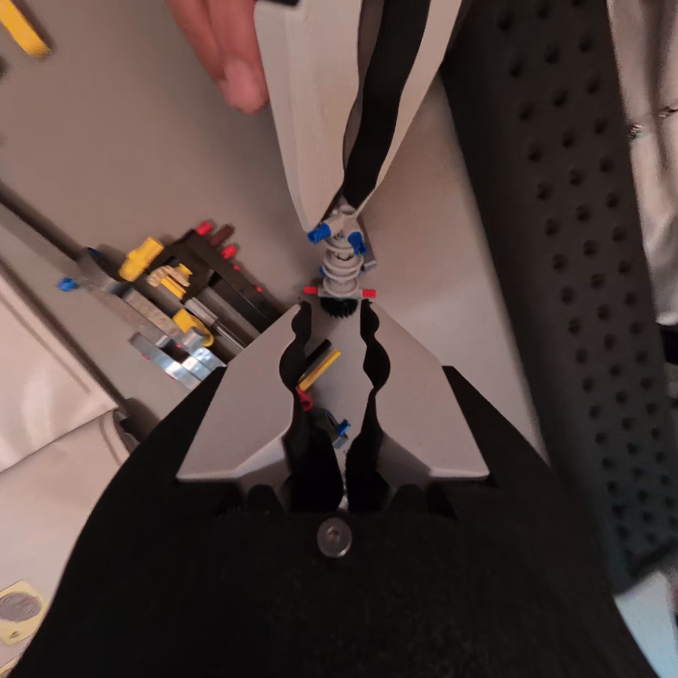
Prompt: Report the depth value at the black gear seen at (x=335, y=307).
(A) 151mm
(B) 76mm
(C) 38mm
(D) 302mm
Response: (A) 151mm

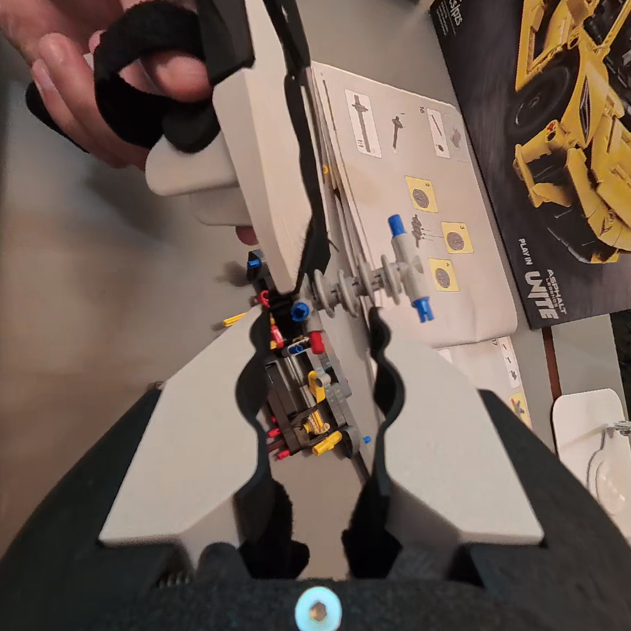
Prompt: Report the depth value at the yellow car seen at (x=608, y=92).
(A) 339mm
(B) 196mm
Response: (A) 339mm

